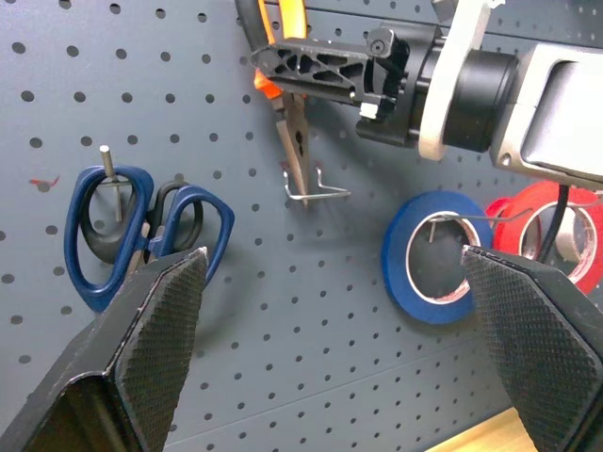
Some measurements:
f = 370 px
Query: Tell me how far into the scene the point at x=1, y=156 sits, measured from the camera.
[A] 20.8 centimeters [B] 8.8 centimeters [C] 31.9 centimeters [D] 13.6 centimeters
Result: A
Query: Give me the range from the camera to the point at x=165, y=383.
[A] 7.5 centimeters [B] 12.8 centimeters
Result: A
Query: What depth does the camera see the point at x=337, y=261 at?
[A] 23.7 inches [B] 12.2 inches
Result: B
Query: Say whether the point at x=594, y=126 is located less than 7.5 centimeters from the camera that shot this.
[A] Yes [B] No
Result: B
